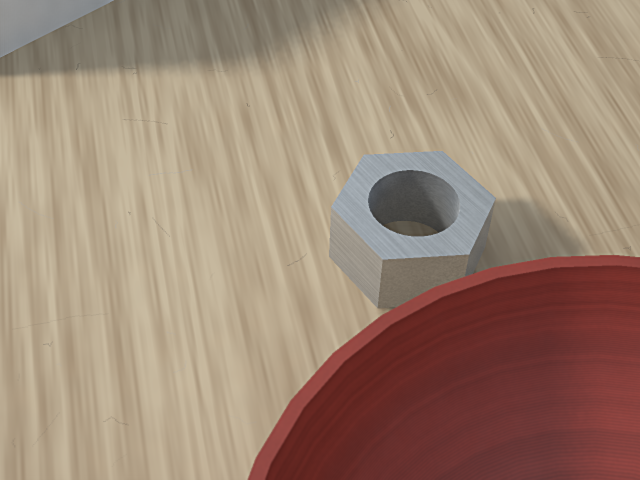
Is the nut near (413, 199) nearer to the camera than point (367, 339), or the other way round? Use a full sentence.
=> When point (367, 339) and the nut near (413, 199) are compared by distance to the camera, the closer is point (367, 339).
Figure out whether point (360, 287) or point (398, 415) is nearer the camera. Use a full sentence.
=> Point (398, 415) and point (360, 287) differ in depth, and the closer of them is point (398, 415).
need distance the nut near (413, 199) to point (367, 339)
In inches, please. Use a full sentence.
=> A straight line from the nut near (413, 199) to point (367, 339) would be 3.5 in long.
